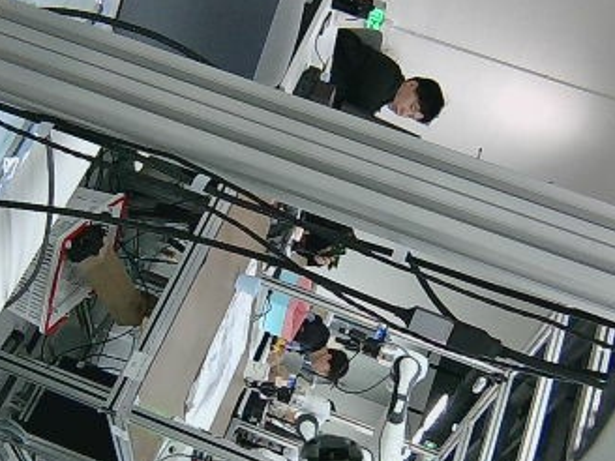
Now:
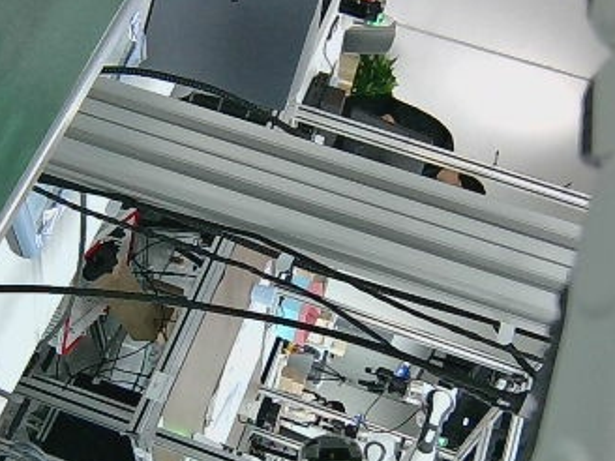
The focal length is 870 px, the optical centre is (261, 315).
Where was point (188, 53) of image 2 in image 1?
[159, 21]
